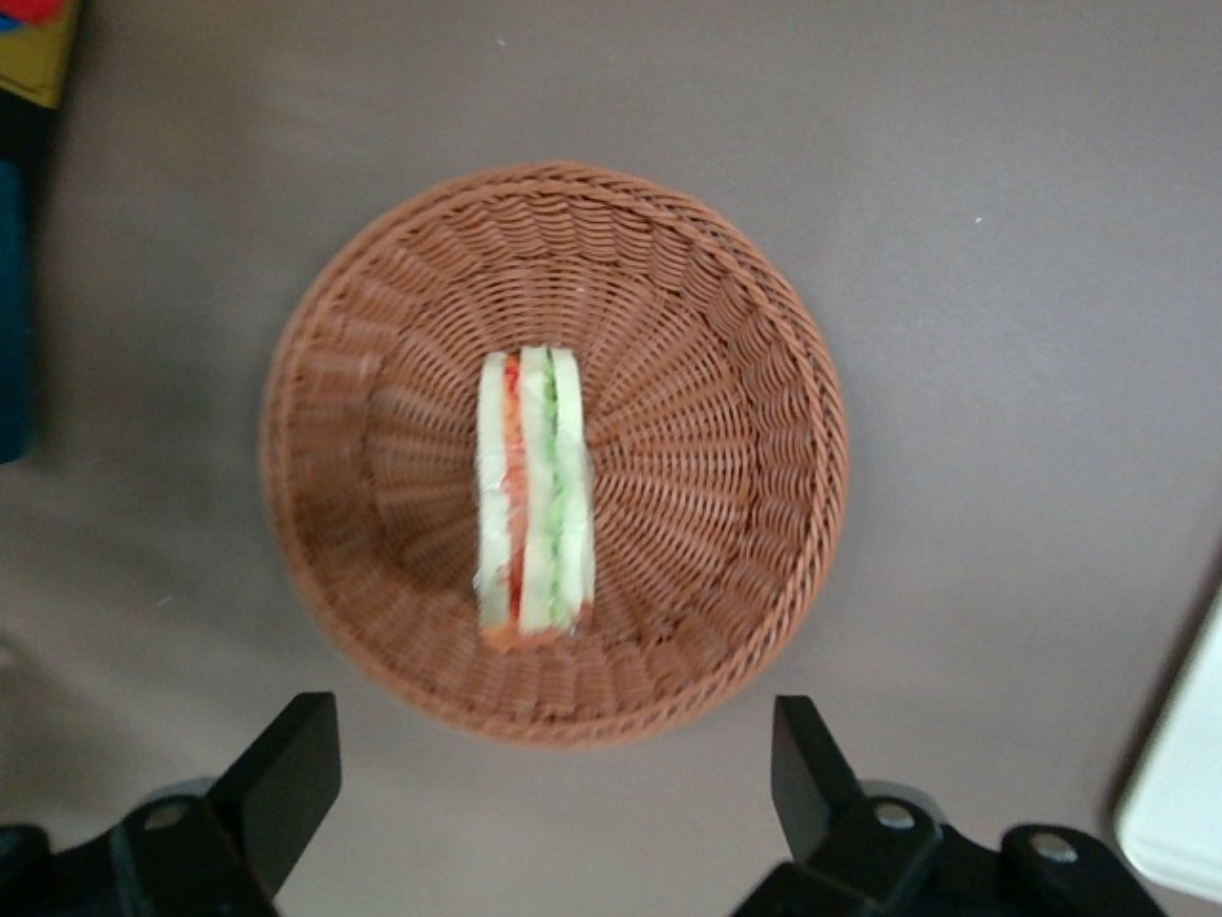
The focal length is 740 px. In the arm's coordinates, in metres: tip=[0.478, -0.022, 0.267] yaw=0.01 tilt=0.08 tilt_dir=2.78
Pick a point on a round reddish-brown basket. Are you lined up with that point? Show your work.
Round reddish-brown basket: pixel (715, 419)
Going straight down, the gripper lands at: (625, 502)
Gap right in the image ~ 0.048 m
Gap up in the image ~ 0.046 m
Image right, in the arm's axes = (cos(yaw), sin(yaw)) = (cos(0.01), sin(0.01)) = (1.000, 0.010)
Image up, in the arm's axes = (-sin(yaw), cos(yaw)) = (-0.010, 1.000)
Move = gap right * image right + gap up * image up = 0.048 * (1.000, 0.010) + 0.046 * (-0.010, 1.000) = (0.048, 0.046) m
Goal = tip + move = (0.478, -0.022) + (0.048, 0.046) = (0.526, 0.024) m
Length of the move = sqrt(0.048**2 + 0.046**2) = 0.066 m
Lined up (within 0.02 m)? 0.066 >= 0.02, so no
